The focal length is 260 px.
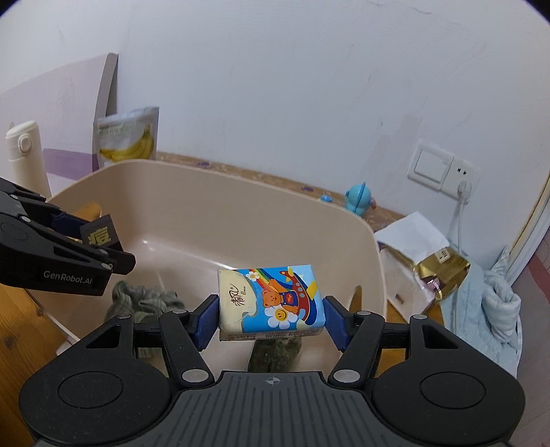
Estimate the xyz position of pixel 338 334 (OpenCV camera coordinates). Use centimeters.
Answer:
(2.9, 4.1, 10.7)

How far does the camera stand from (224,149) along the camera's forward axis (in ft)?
1.894

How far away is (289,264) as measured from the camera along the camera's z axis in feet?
0.958

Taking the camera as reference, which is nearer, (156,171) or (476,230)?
(156,171)

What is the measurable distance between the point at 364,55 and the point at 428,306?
459 millimetres

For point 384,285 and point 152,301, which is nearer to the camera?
point 384,285

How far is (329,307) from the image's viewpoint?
12.8 cm

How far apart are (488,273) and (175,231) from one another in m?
0.686

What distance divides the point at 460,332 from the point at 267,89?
0.611 meters

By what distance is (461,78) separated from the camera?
1.100ft

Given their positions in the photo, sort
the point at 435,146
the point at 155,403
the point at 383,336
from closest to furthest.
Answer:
1. the point at 155,403
2. the point at 383,336
3. the point at 435,146

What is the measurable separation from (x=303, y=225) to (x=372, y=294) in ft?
0.369

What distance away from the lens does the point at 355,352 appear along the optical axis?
6.9 cm

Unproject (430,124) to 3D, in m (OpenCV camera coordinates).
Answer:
(0.324, -0.244, 0.418)

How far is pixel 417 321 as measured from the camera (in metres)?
0.082

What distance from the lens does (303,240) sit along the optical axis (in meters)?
0.272

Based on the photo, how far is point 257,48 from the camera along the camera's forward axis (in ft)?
1.394

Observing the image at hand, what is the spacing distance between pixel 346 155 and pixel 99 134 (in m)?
0.490

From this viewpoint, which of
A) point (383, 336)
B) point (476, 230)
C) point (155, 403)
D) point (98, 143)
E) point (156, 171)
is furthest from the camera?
point (476, 230)

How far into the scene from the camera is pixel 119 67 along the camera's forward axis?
0.498 meters

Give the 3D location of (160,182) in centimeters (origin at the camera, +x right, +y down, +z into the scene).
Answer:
(-13.8, -7.2, 28.5)

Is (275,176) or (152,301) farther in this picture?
(275,176)

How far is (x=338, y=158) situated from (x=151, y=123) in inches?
15.23
